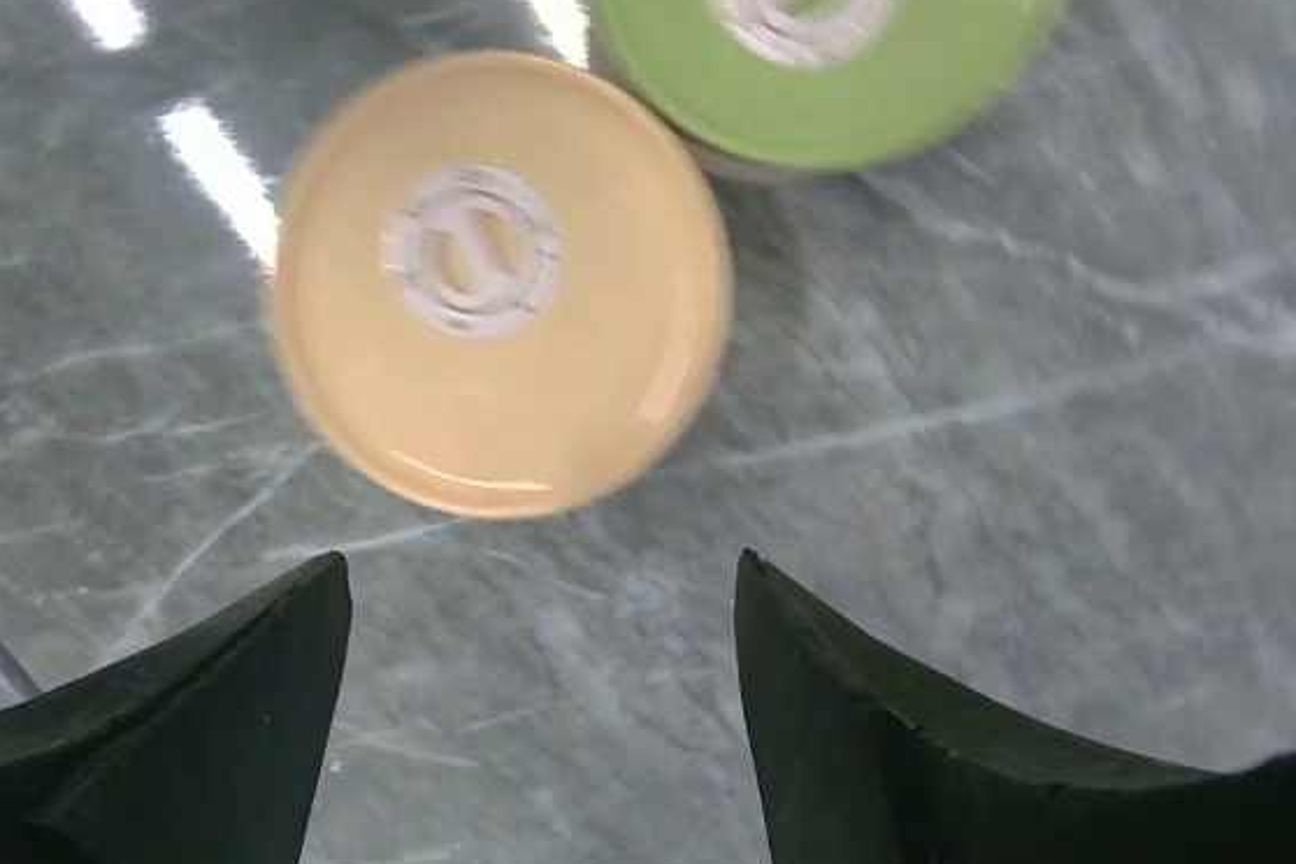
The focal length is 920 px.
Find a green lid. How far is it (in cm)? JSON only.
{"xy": [809, 40], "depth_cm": 21.6}
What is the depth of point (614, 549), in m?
0.316
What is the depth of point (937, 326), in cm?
29.6
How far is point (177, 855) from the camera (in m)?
0.086
